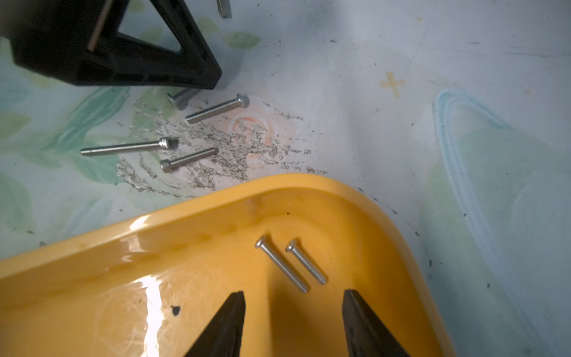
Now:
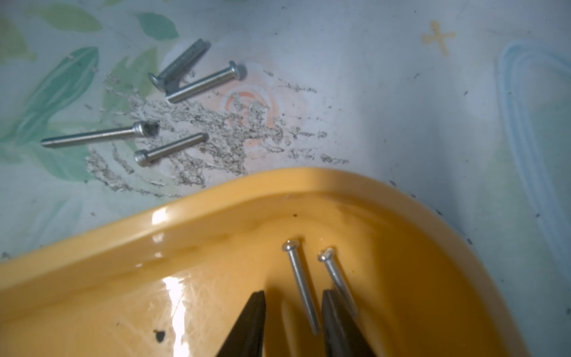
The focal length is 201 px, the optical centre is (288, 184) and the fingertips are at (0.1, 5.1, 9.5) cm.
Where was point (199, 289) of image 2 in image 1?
[210, 272]
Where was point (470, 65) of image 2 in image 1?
[415, 105]
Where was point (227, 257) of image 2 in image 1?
[232, 246]
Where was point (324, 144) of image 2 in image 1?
[308, 159]
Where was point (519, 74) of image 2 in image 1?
[449, 112]
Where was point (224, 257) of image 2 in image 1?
[230, 245]
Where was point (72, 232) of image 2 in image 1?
[102, 224]
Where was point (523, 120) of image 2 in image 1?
[453, 145]
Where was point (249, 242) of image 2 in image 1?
[250, 235]
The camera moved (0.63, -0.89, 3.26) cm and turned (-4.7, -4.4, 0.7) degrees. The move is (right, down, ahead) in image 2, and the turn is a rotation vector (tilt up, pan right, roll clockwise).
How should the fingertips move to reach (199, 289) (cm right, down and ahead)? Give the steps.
Same point in image 1: (210, 272)
Lens distortion: small
With the camera's turn undone = (210, 272) rotated by (4.7, 4.4, -0.7) degrees = (230, 252)
Disparity in y = 252 − 289 = -37 px
Pixels from centre = 252 − 184 = 68 px
Depth = (focal length × move down − pixels from centre × move ahead) / disparity = (201 × (-0.89) − 68 × 3.26) / (-37) = (-178.89 − 221.68) / (-37) = -400.57 / (-37) = 10.8 cm
Right of the camera ≈ -4.8 cm
Down from the camera ≈ 5.2 cm
From the fingertips = (right, down, depth) − fingertips = (-4.8, 5.2, 10.8) − (0.1, 5.1, 9.5) = (-4.9, 0.1, 1.3) cm
Is that point where the fingertips would close? maybe
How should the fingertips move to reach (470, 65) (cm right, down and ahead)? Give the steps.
Same point in image 1: (415, 105)
Lens distortion: small
With the camera's turn undone = (415, 105) rotated by (4.7, 4.4, -0.7) degrees = (442, 78)
Disparity in x = 442 − 470 = -28 px
Pixels from centre = 442 − 288 = 154 px
Depth = (focal length × move right − pixels from centre × move ahead) / disparity = (201 × 0.63 − 154 × 3.26) / (-28) = (126.63 − 502.04) / (-28) = -375.41 / (-28) = 13.4 cm
Right of the camera ≈ 12.2 cm
Down from the camera ≈ -7.5 cm
From the fingertips = (right, down, depth) − fingertips = (12.2, -7.5, 13.4) − (0.1, 5.1, 9.5) = (12.1, -12.6, 3.9) cm
Is that point where the fingertips would close? no
